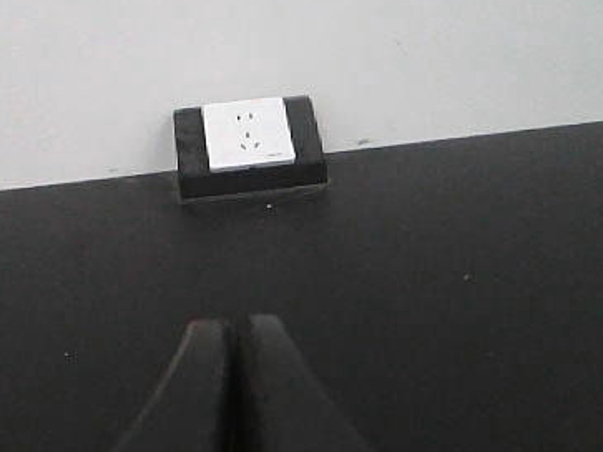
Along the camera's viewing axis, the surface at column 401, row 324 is 56.5 cm out.
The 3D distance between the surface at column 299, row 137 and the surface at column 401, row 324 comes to 29.7 cm.
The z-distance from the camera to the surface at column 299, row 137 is 81.1 cm.
